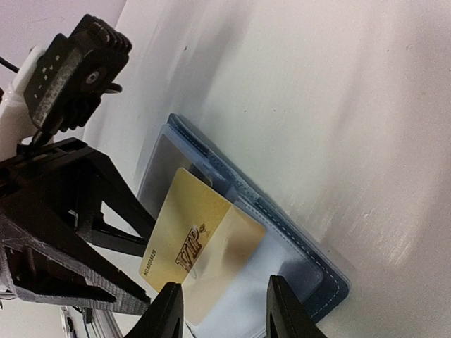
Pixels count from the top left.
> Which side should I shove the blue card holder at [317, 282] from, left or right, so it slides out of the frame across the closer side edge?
left
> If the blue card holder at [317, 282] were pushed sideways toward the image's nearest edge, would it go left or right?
right
